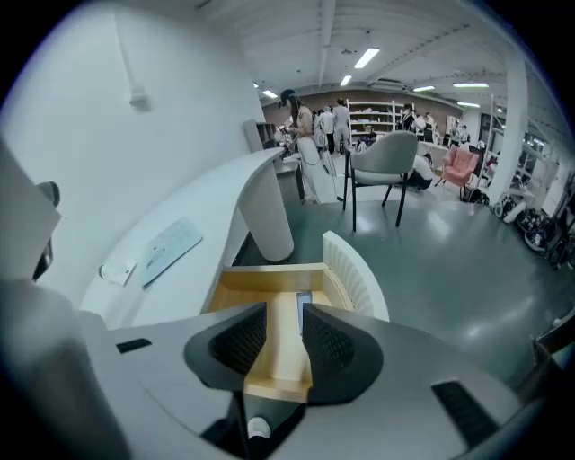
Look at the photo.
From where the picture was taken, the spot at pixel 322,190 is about one hundred seventy-five centimetres away.
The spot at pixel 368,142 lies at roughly three hundred sixty-seven centimetres from the camera.
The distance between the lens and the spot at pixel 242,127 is one hundred eighteen centimetres.
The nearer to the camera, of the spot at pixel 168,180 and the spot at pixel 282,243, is the spot at pixel 168,180.
